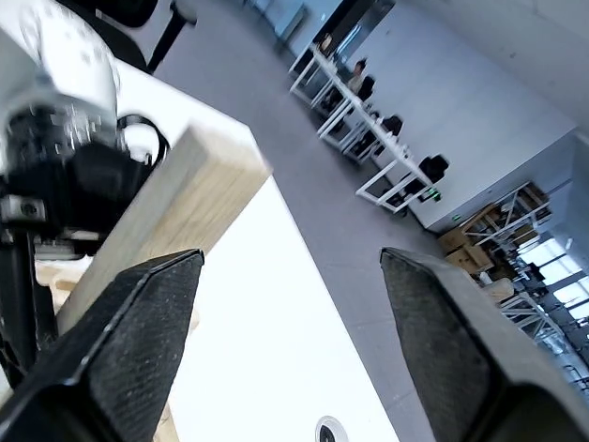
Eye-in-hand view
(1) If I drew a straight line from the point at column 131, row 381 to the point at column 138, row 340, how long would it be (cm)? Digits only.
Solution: 0.8
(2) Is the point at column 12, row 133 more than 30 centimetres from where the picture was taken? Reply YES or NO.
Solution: NO
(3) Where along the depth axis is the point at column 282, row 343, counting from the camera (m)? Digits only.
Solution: 0.367
